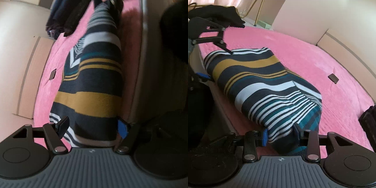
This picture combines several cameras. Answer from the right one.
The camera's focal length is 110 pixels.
1. So how far away from us is the pink bed cover at 310,60 in this picture? A rough figure will do. Spell it out.
Seventy-one centimetres
2. From point 292,52, how far is the pink bed cover at 310,60? A rough figure will do. Spell it out.
Fifteen centimetres
3. does the camera sit more than 9 centimetres from point 209,77
Yes or no?
Yes
4. how far point 209,77 from point 318,20
A rough figure will do. Spell it out.
One hundred forty-four centimetres
5. I need to know which of point 315,152 and point 235,47 is farther from the camera.
Point 235,47
6. I'd like to know the distance between point 249,139 and point 315,152. A rough figure will do. Spell it out.
Five centimetres
